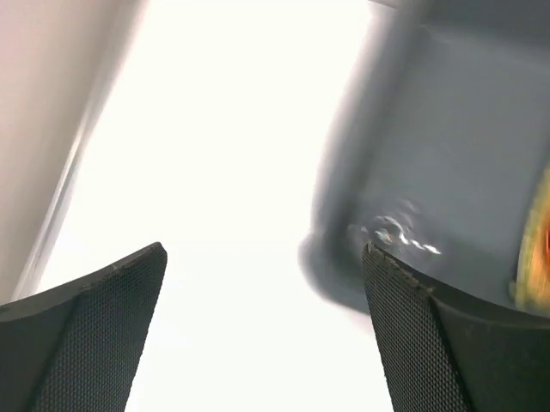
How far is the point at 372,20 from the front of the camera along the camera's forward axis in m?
0.445

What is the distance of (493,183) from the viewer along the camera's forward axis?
409 millimetres

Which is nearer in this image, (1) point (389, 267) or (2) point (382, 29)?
(1) point (389, 267)

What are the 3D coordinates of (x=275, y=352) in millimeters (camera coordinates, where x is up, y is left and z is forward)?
(-185, -1, 433)

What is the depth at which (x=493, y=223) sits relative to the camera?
15.95 inches

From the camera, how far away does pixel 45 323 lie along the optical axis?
7.1cm

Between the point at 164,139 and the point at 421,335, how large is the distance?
45.4cm

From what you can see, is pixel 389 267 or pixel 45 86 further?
pixel 45 86

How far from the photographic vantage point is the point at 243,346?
0.440 metres

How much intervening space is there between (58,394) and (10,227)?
558mm

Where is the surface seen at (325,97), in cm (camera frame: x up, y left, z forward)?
(14.8, -6.7, 44.7)

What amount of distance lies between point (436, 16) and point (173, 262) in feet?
1.523

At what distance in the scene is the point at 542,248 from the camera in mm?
377

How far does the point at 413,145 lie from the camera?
42.6 cm

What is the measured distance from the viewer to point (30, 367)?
6.7 centimetres

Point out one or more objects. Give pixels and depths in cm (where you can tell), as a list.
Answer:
- plastic bin [464, 129]: 41.8 cm
- clear cup [394, 234]

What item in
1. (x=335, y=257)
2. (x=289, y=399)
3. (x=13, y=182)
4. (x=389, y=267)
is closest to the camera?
(x=389, y=267)

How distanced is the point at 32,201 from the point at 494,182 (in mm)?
656
